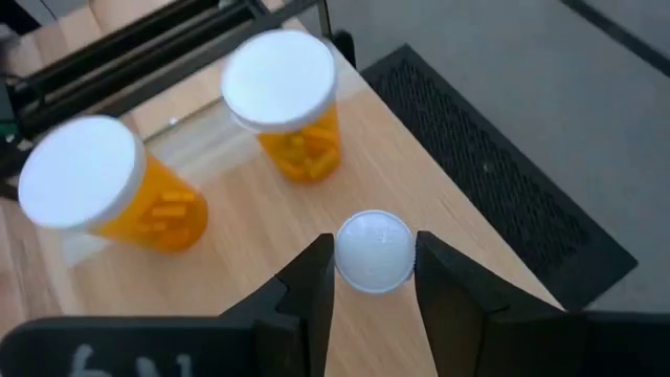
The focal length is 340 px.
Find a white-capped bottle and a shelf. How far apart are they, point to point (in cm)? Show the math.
White-capped bottle: at (373, 249), depth ≈ 10.6 cm
Shelf: at (420, 167), depth ≈ 17.7 cm
Offset across the image ≈ 4.4 cm
Depth offset = 17.7 - 10.6 = 7.1 cm
Total distance = √(offset across the image² + depth offset²) = √(4.4² + 7.1²) = 8.4 cm
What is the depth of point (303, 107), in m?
0.12
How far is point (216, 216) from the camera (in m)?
0.18
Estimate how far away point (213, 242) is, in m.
0.17
